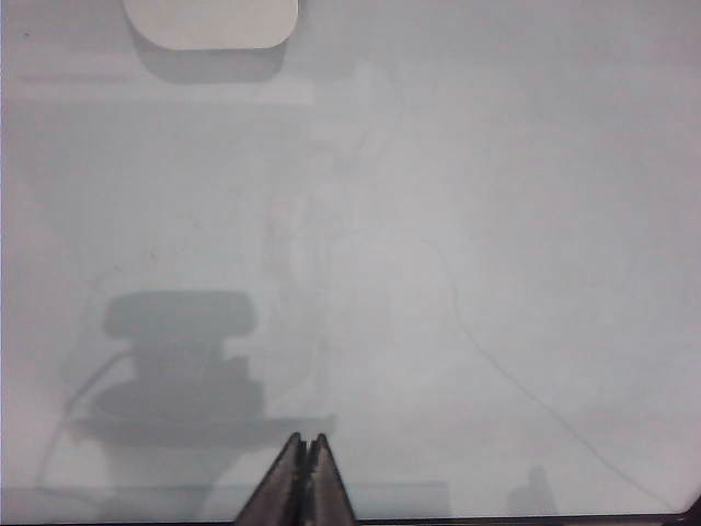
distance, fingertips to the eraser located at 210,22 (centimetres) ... 15.6
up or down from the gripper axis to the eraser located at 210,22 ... up
